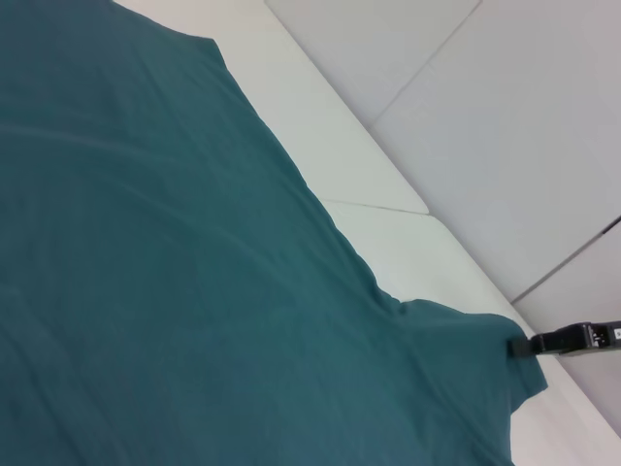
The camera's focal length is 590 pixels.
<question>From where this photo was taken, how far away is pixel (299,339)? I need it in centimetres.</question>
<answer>Approximately 44.8 cm.</answer>
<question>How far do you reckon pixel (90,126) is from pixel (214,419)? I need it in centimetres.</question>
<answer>Approximately 25.4 cm.</answer>
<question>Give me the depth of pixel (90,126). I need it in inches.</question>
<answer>Approximately 18.2 in.</answer>
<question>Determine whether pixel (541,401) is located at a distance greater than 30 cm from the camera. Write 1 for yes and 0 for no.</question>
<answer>1</answer>
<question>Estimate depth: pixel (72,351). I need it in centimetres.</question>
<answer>Approximately 31.1 cm.</answer>
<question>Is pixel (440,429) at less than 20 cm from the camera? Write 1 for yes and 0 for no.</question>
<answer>0</answer>
